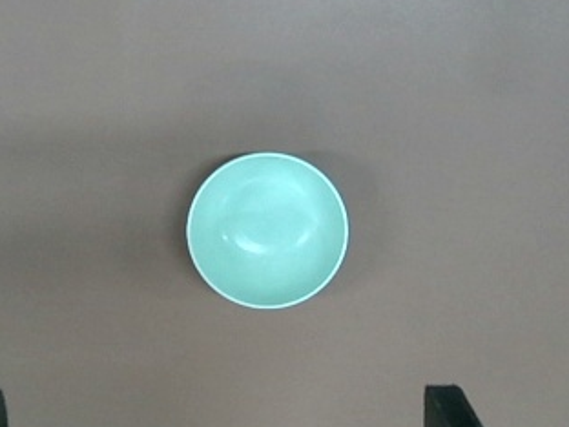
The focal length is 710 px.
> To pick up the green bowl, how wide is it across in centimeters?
The estimated width of the green bowl is 13.8 centimetres.
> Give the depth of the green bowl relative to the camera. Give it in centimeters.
Looking through the camera, the green bowl is about 63.3 centimetres away.
